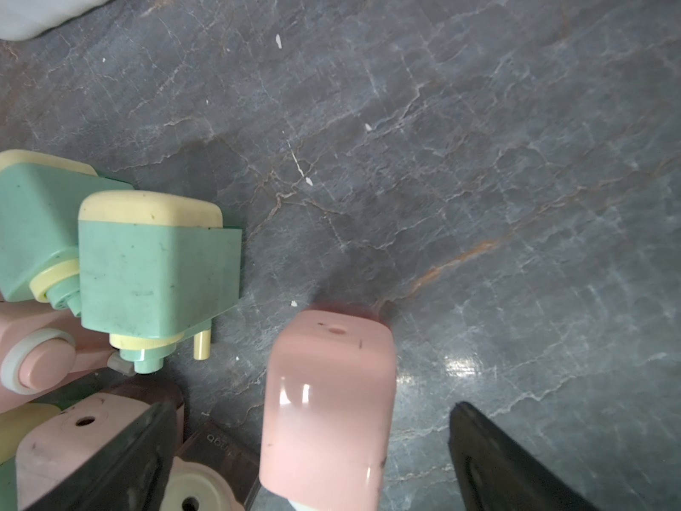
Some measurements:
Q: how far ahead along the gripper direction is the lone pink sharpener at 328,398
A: 1.4 cm ahead.
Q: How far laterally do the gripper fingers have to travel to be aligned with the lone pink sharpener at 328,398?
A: About 0.6 cm to the right, I think.
